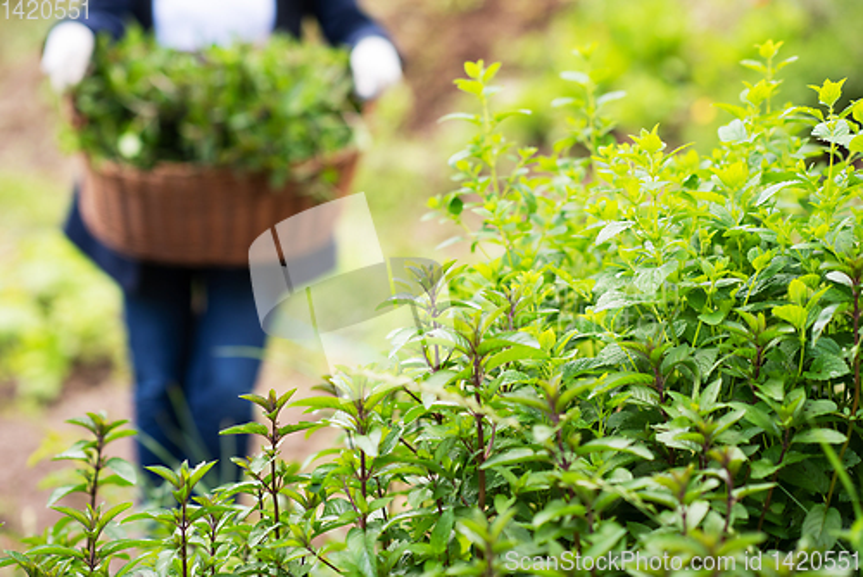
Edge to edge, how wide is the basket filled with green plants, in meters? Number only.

0.43

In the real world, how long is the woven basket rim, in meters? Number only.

0.41

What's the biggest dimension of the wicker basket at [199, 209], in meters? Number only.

0.41

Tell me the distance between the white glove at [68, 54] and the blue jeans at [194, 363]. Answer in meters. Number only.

0.59

